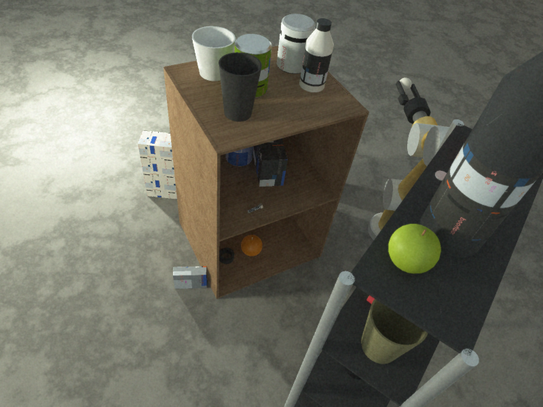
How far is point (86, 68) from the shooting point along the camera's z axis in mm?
1866

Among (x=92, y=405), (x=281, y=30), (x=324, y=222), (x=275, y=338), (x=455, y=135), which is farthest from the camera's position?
(x=324, y=222)

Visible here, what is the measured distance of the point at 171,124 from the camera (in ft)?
3.446

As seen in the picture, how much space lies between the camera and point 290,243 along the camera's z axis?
1.352 m

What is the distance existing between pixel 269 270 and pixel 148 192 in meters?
0.488

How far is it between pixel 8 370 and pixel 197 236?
55.4cm

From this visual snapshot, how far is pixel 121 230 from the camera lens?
1.329 meters

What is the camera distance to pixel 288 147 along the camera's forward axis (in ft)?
4.047

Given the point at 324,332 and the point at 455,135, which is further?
the point at 455,135

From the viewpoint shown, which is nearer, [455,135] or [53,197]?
[455,135]

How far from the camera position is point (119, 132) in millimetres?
1620

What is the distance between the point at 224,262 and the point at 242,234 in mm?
125

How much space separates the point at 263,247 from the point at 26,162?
34.82 inches

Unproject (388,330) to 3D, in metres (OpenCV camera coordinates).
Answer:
(0.198, 0.216, 0.721)

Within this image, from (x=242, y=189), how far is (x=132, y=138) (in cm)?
70.1

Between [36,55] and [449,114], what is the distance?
6.121 ft

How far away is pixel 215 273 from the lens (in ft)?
3.658

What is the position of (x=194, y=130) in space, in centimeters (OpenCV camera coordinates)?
(-15.9, -15.0, 87.7)

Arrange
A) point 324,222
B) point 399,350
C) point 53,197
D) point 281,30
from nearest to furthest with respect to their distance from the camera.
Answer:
point 399,350 < point 281,30 < point 324,222 < point 53,197

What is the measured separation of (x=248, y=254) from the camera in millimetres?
1275

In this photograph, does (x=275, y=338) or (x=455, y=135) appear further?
(x=275, y=338)

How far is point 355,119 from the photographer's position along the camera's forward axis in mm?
958

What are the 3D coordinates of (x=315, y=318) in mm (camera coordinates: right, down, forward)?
(123, 325, 1200)
